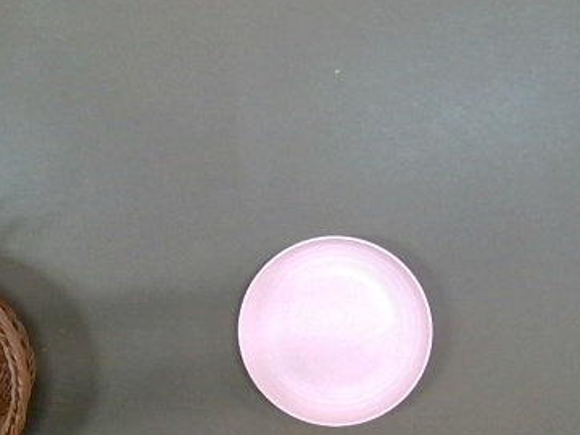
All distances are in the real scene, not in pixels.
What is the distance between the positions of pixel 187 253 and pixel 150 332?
9.5 centimetres

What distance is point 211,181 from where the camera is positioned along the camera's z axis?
0.666 metres

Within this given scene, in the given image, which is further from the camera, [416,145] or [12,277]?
[12,277]

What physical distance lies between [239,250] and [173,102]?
0.167 meters

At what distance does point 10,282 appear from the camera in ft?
2.290

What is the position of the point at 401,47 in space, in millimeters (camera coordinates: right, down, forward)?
(115, -173, 636)

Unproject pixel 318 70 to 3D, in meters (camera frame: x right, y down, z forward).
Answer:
(0.030, -0.150, 0.648)

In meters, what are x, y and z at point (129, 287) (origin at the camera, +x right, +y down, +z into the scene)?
(-0.168, 0.075, 0.682)

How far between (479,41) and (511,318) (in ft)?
0.946

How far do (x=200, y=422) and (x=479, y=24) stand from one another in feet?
1.676

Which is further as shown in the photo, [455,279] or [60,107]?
[60,107]

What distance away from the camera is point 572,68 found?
0.614m

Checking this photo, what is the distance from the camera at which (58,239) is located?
2.262 feet

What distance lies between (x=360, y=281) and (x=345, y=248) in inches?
1.48

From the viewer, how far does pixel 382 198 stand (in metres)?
0.644

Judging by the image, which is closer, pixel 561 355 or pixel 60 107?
pixel 561 355

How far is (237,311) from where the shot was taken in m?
0.667

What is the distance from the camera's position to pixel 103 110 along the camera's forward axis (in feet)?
2.223

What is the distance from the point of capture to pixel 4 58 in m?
0.689

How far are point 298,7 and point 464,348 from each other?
1.289 ft

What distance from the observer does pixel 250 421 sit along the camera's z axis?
671 mm
